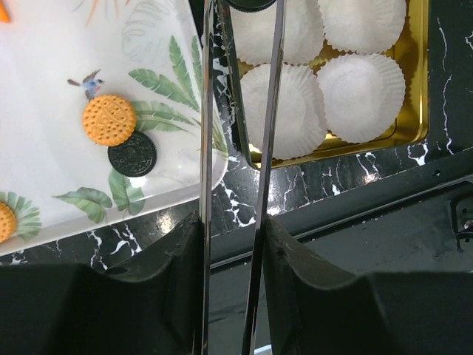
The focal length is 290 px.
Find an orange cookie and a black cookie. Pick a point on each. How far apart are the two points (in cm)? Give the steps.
Orange cookie: at (109, 117), depth ≈ 25.6 cm
Black cookie: at (134, 158), depth ≈ 27.4 cm
Difference in the image plane ≈ 3.9 cm
Depth difference = 27.4 - 25.6 = 1.8 cm
Total distance = sqrt(difference in the image plane^2 + depth difference^2) = sqrt(3.9^2 + 1.8^2) = 4.3 cm
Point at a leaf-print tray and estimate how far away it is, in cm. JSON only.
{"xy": [69, 52], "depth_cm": 25.7}
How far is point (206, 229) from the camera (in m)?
0.116
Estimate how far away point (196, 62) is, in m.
0.266
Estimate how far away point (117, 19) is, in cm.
25.6
